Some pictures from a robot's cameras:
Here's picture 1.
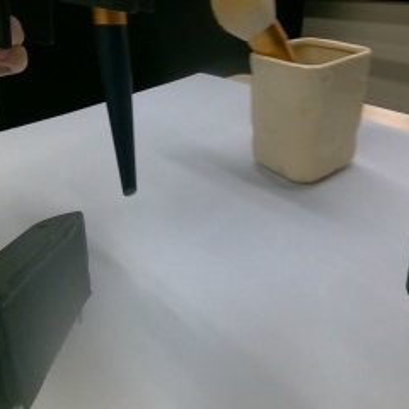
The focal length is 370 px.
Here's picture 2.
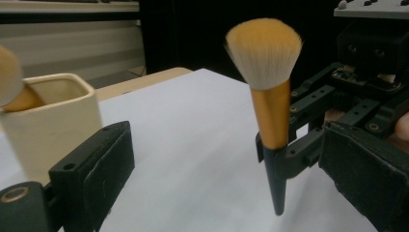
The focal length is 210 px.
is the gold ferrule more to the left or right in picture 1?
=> Left.
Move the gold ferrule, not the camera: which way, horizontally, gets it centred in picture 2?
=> Left.
